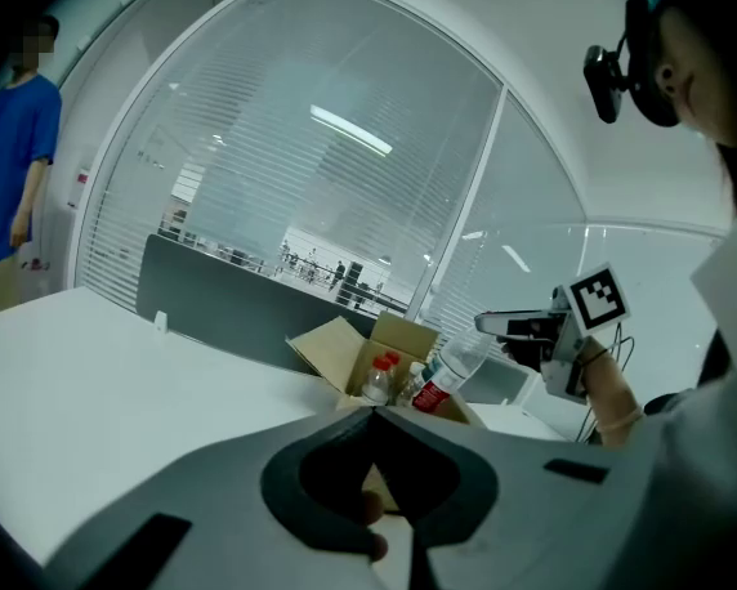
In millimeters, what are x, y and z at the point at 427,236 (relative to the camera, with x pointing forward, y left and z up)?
(663, -207, 210)

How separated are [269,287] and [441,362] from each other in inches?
17.78

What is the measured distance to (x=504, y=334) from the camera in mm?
217

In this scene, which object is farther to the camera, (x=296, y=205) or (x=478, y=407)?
(x=478, y=407)

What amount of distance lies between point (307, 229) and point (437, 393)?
0.54 metres

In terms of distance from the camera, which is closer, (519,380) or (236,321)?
(236,321)

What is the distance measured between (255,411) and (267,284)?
1.041ft

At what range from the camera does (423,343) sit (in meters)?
0.50

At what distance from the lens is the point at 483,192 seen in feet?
2.23

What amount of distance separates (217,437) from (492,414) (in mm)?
1163

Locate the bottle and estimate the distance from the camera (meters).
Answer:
(452, 370), 0.260 meters

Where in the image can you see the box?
(347,348)

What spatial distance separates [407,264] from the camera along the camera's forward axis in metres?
0.67

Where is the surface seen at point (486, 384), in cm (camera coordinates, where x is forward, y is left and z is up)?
(86.9, -62.4, -46.6)

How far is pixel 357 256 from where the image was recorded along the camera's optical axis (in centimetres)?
61.2

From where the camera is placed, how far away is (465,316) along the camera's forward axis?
0.75 metres

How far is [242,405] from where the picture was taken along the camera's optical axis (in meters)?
0.34

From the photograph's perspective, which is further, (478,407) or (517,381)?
(517,381)

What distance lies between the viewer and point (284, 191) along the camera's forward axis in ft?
1.70
